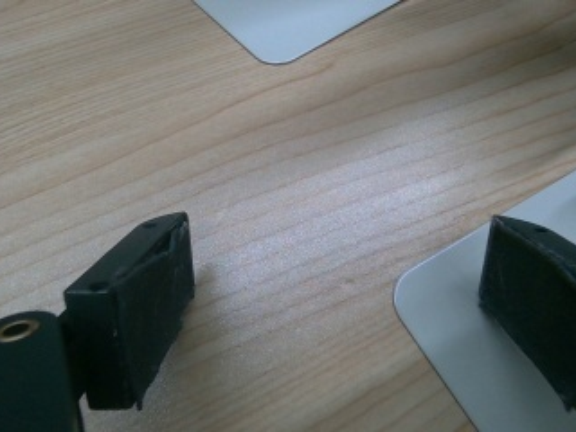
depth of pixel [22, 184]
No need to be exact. 12 cm
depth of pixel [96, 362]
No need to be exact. 6 cm
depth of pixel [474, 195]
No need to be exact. 12 cm
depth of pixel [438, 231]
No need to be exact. 11 cm
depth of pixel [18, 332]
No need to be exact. 6 cm
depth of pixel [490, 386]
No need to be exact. 9 cm
